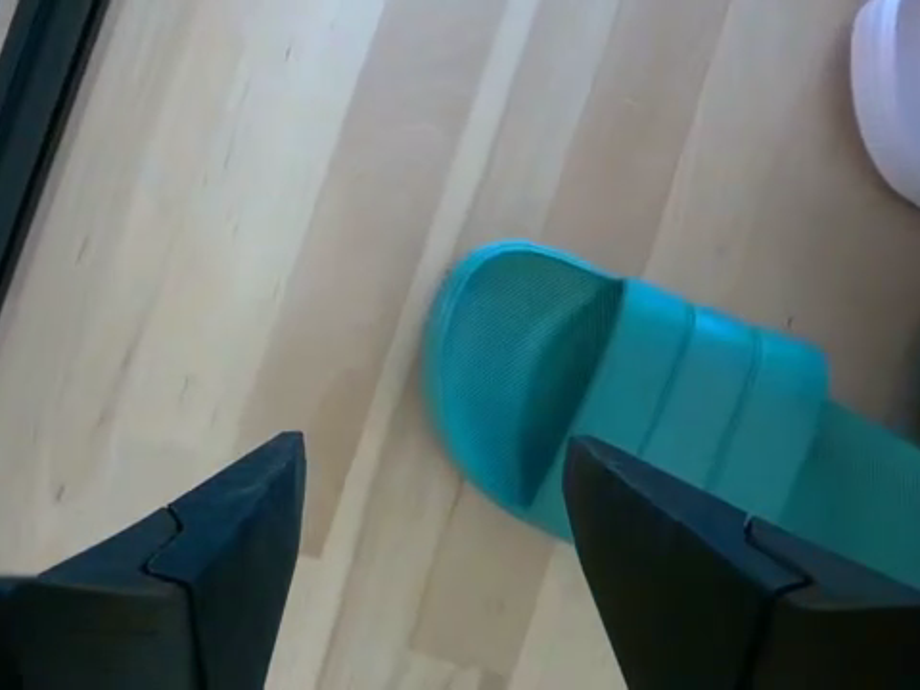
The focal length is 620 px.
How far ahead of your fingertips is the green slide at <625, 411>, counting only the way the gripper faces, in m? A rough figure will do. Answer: Around 0.10 m forward.
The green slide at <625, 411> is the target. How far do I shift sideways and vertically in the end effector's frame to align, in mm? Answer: Move the gripper 76 mm right and 40 mm down.
